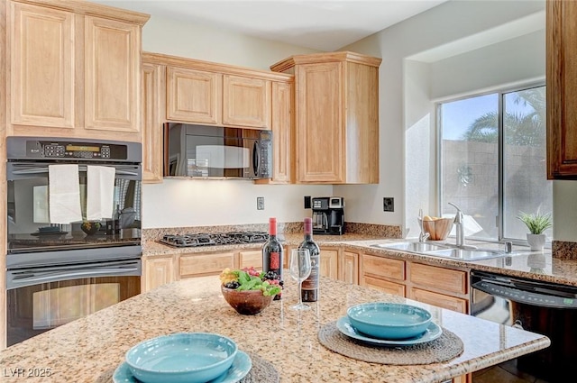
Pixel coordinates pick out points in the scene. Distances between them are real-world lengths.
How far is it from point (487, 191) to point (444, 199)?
1.50ft

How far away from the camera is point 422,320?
124 cm

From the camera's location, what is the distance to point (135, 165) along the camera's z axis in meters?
2.87

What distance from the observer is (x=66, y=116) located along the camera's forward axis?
8.84 ft

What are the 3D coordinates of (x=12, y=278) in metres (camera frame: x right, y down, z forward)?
(-1.59, 0.50, 2.49)

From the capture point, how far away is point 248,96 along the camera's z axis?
364 cm

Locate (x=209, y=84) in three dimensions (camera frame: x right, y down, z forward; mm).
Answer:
(-631, -859, 3463)

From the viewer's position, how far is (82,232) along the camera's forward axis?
2.67 metres

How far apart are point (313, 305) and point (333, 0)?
8.44 ft

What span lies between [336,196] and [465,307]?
2065 millimetres

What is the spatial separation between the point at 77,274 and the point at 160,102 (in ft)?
4.51

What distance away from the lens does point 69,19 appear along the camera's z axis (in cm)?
271

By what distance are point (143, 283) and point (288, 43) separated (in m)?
2.62

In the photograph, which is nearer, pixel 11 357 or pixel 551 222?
pixel 11 357

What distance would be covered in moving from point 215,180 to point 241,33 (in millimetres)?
1367

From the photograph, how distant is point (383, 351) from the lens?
1.11 m

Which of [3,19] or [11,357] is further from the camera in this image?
[3,19]

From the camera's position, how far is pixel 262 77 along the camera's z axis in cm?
369

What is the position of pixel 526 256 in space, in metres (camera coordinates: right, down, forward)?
(1.48, 0.40, 2.69)

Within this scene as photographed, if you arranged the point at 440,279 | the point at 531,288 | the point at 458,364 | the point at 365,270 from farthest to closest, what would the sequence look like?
1. the point at 365,270
2. the point at 440,279
3. the point at 531,288
4. the point at 458,364

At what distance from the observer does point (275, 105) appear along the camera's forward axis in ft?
12.3

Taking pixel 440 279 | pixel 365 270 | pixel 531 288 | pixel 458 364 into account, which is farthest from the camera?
pixel 365 270

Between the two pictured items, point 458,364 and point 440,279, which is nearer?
point 458,364
